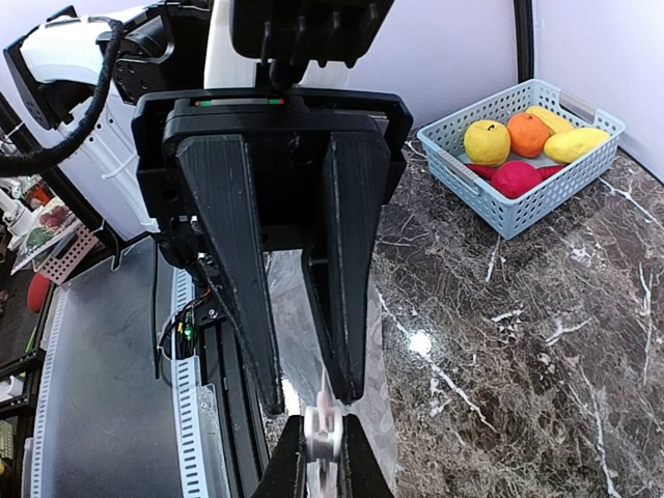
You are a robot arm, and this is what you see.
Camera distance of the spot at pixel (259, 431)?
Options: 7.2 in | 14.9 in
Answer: 14.9 in
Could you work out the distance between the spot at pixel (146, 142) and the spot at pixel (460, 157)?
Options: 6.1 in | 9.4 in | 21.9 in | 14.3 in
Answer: 21.9 in
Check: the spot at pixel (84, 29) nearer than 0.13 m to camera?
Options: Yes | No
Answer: No
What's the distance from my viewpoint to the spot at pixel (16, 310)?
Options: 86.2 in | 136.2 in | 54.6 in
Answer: 86.2 in
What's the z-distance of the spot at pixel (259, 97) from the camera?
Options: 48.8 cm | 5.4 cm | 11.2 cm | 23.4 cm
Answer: 11.2 cm
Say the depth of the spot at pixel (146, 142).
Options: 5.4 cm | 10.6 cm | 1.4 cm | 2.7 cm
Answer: 10.6 cm
